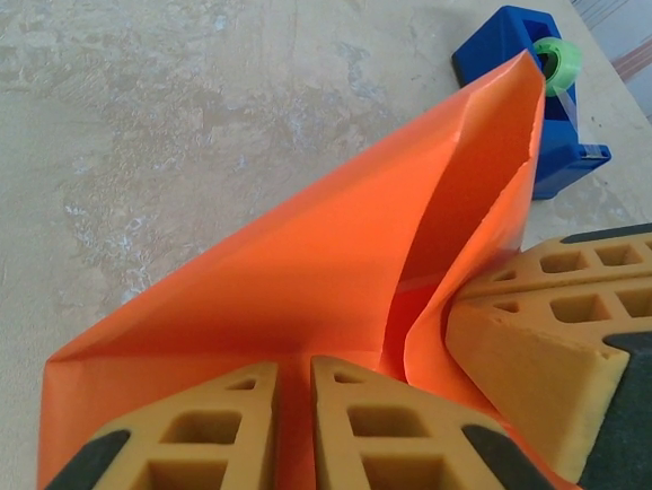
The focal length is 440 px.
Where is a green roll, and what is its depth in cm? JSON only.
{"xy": [562, 55], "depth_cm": 34.3}
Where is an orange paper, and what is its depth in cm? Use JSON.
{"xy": [350, 272], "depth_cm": 8.3}
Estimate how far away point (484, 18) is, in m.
0.464
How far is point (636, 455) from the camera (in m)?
0.087
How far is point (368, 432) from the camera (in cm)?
7.3
